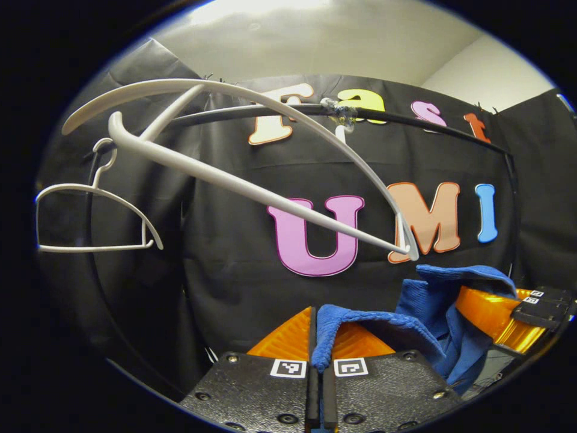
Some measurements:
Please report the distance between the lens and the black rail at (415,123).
Approx. 197 millimeters.
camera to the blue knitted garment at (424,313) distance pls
Approx. 123 millimeters.
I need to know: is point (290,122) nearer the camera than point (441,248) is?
No.
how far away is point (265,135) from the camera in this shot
Approx. 632 millimeters.
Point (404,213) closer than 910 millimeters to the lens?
Yes.
